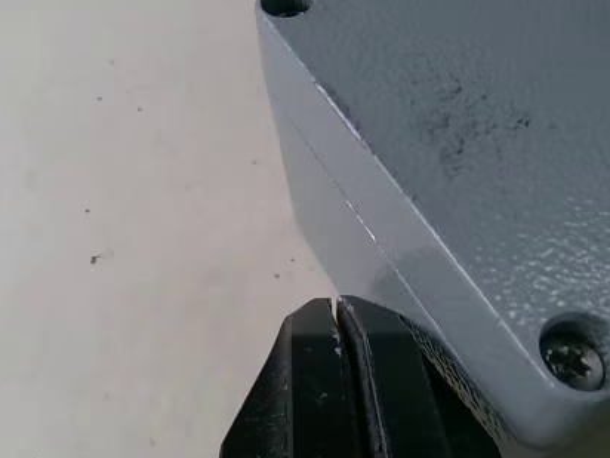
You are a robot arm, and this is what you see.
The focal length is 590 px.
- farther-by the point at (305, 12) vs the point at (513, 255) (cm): 2.1
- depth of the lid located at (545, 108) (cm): 7.8
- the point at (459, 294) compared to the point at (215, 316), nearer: point at (459, 294)
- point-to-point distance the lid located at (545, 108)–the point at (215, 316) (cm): 7.6
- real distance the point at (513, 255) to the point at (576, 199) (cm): 1.2
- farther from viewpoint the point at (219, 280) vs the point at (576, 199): point at (219, 280)
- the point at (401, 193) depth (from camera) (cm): 7.1
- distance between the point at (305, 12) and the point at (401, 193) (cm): 3.3
